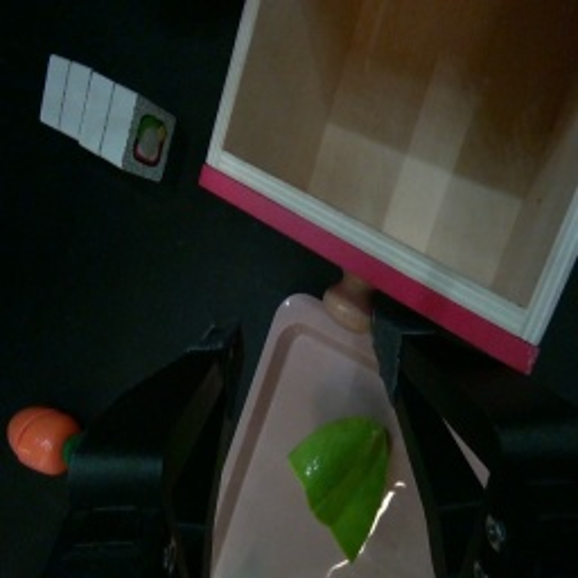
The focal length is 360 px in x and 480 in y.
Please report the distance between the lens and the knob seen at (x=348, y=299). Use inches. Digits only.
5.8
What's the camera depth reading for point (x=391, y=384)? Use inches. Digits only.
5.1
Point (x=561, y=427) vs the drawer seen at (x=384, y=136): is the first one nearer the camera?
Yes
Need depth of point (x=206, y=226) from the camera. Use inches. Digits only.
9.4
